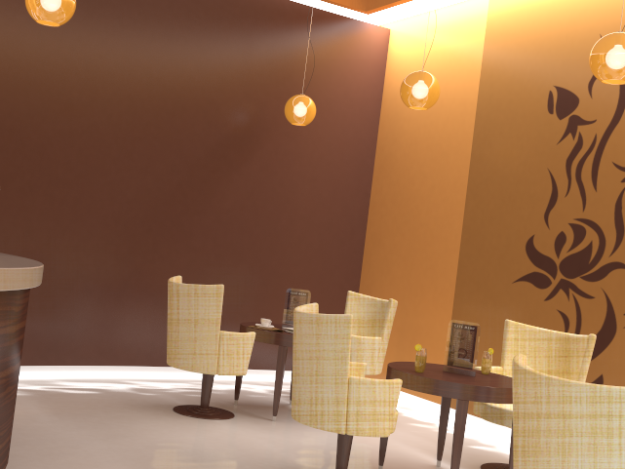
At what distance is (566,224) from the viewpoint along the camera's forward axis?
6.90 m

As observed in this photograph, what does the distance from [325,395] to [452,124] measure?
13.4 feet

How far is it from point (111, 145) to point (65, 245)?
967 mm

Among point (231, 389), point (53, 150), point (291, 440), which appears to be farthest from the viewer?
point (231, 389)

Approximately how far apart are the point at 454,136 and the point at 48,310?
4.01 metres

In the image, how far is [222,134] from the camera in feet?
27.1

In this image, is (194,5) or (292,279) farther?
(292,279)

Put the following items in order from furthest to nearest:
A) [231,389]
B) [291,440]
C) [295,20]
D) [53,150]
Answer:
[295,20], [231,389], [53,150], [291,440]

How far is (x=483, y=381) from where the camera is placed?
17.4 ft

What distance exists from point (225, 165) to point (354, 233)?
168 cm

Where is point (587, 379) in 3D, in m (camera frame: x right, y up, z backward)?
(2.04, -1.08, -6.56)

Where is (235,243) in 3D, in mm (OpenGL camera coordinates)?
(-753, -85, -8404)

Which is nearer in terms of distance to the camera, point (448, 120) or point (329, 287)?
point (448, 120)

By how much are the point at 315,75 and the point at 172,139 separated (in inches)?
69.4

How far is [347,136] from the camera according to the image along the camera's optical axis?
29.7 feet

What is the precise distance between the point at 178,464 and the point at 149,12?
14.2 feet

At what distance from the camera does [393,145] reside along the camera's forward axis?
9.00m

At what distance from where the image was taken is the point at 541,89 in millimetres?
7300

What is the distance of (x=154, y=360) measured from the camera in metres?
7.95

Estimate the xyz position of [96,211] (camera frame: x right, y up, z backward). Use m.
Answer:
(-1.89, 0.20, -7.46)

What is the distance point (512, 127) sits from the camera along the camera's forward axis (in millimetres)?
7545

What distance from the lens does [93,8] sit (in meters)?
7.31

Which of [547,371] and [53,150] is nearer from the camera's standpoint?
[547,371]
